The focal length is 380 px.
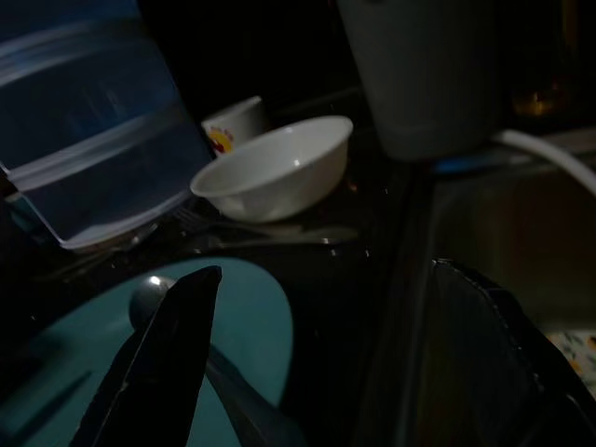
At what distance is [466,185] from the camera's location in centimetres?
33.6

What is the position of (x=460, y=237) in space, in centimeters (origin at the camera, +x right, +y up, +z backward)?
(13.6, -1.6, -31.3)

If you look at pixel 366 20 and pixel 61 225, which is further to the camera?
pixel 61 225

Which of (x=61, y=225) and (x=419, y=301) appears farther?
(x=61, y=225)

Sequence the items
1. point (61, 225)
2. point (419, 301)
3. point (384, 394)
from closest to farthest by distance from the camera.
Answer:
point (384, 394)
point (419, 301)
point (61, 225)

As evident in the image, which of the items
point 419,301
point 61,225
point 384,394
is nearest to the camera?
point 384,394

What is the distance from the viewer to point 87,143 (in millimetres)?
393

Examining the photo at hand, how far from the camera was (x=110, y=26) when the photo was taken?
0.397m

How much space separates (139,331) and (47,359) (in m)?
0.241

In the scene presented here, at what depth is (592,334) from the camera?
317 millimetres

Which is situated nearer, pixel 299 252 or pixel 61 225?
pixel 299 252

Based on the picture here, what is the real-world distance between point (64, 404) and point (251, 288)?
0.126m

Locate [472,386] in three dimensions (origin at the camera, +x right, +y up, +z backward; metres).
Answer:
(0.040, -0.039, -0.085)

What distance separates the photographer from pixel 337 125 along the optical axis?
0.355 m

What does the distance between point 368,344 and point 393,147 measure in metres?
0.206

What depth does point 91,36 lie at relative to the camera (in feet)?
1.246

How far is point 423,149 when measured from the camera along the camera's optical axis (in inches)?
12.73

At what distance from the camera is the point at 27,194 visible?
0.420 metres

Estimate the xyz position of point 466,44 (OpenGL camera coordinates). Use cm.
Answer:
(13.0, 13.3, -28.8)

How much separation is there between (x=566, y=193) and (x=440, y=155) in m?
0.101

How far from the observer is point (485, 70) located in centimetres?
30.4

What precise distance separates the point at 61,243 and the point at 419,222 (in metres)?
0.417

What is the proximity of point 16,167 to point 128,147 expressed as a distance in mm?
130
